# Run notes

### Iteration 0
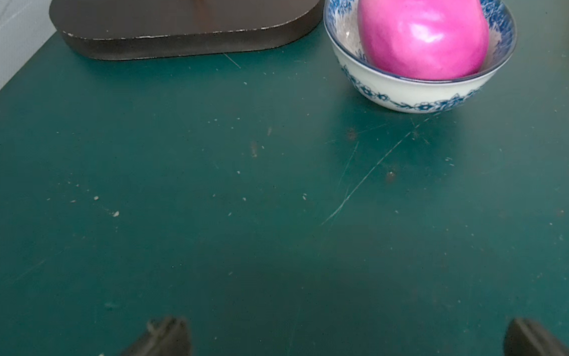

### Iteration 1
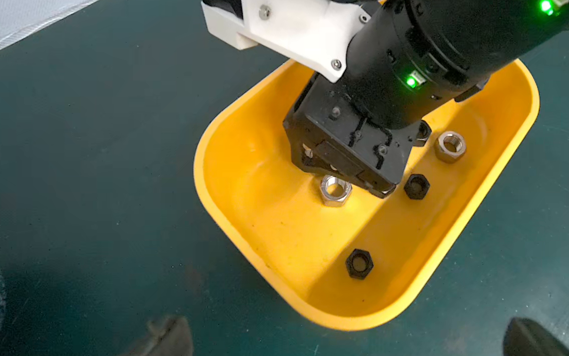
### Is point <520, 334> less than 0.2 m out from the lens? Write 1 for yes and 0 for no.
1

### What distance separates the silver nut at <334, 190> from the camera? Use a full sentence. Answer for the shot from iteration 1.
The distance from the camera to the silver nut at <334, 190> comes out to 0.270 m.

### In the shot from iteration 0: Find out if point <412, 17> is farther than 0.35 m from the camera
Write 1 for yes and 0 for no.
0

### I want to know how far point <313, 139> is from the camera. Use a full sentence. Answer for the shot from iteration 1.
The picture puts point <313, 139> at a depth of 0.190 m.

